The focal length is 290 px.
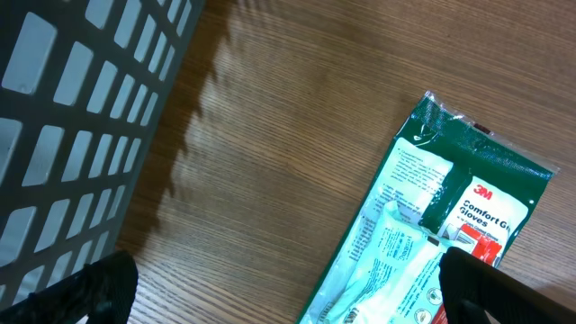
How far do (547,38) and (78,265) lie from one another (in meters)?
0.431

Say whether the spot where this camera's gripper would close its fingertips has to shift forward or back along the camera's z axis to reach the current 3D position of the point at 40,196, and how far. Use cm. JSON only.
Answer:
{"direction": "forward", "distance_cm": 3.5}

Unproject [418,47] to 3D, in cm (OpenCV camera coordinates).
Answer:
(12.2, -10.8, 27.2)

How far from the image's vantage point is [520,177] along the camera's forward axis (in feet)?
0.838

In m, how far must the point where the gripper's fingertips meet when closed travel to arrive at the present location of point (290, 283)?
0.187

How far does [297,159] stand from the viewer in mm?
268

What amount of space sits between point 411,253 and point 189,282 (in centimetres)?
19.5

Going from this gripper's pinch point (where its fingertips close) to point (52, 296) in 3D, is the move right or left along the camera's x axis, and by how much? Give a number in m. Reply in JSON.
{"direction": "left", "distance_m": 0.052}

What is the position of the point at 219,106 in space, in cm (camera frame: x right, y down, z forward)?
(-6.4, -5.2, 27.0)

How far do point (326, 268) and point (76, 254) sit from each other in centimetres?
19.2

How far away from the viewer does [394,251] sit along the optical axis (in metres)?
0.234

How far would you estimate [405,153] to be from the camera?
0.847 ft

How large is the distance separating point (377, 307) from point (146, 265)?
0.206 metres

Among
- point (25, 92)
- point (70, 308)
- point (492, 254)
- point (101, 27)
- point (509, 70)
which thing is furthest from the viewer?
point (509, 70)

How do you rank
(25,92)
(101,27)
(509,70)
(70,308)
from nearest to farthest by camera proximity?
1. (70,308)
2. (25,92)
3. (101,27)
4. (509,70)

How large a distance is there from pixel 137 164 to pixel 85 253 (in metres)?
0.074

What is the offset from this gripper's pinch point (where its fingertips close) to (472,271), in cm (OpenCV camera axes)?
(4.8, -0.6, -2.1)

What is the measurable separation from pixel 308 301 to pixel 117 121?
21.3cm

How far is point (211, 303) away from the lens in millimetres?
265

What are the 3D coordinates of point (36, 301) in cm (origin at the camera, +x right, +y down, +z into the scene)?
(-5.6, 3.0, 6.4)

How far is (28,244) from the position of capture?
133 mm

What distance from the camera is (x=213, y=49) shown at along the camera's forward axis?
27.1cm

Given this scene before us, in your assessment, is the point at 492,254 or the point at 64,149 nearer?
the point at 64,149

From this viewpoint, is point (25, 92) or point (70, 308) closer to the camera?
point (70, 308)

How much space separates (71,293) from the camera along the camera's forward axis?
0.220ft

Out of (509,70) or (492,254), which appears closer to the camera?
(492,254)

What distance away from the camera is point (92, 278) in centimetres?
7.3
